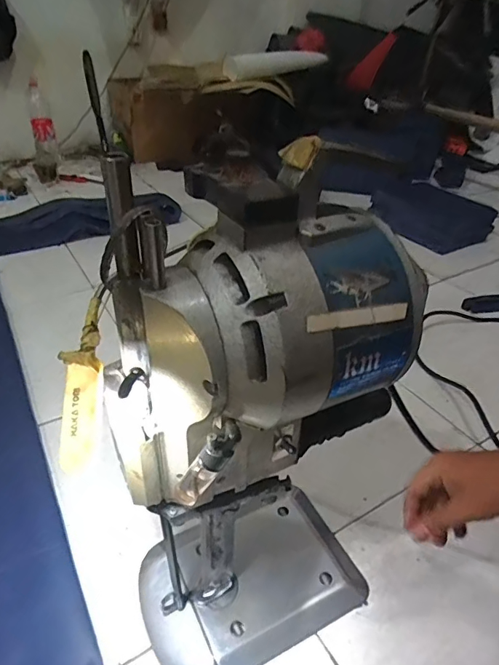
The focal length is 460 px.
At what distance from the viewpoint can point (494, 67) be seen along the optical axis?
2.098 meters

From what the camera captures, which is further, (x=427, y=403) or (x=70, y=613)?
(x=427, y=403)

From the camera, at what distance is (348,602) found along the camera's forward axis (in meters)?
0.544

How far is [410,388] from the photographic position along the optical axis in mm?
835

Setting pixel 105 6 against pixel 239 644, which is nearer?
pixel 239 644

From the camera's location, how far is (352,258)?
304mm

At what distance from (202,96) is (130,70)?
343 mm

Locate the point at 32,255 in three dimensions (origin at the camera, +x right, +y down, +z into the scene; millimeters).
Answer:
(-555, -196, 1170)

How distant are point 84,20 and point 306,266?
1.857 meters

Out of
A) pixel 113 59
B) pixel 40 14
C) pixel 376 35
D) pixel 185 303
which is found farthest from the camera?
pixel 376 35

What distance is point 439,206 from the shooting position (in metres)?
1.338

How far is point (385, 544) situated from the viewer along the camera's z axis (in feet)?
1.976

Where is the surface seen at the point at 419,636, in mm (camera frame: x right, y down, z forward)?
(191, 342, 515)

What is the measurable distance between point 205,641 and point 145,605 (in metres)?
0.081

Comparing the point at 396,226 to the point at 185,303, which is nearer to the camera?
the point at 185,303

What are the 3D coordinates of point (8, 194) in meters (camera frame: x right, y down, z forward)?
(-0.792, -0.453, 1.504)

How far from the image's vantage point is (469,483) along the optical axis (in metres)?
0.446

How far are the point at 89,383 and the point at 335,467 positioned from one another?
1.591 feet

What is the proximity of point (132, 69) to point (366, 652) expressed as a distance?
1949 mm

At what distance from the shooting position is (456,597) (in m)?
0.552

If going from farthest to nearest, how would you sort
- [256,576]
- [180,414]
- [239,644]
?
[256,576], [239,644], [180,414]

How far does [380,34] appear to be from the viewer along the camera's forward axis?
1.980m

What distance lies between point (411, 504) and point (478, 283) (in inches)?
38.33
